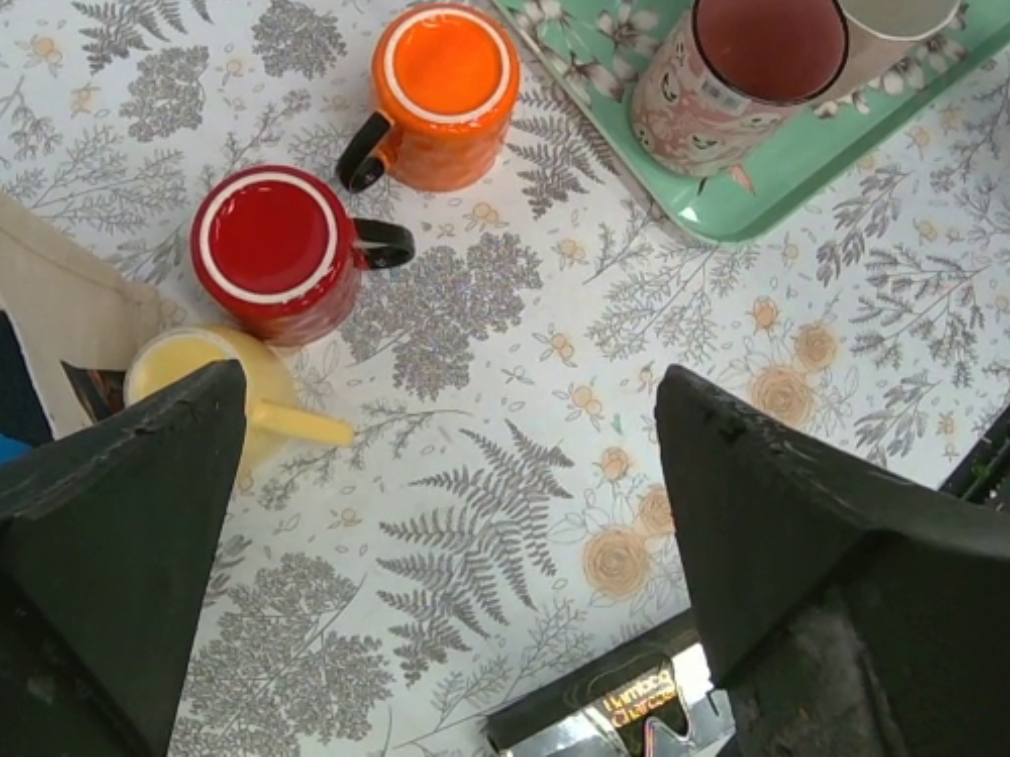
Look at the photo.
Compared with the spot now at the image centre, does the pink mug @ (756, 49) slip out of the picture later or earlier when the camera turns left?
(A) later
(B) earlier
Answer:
(B) earlier
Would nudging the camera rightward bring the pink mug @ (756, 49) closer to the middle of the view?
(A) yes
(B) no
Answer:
(A) yes
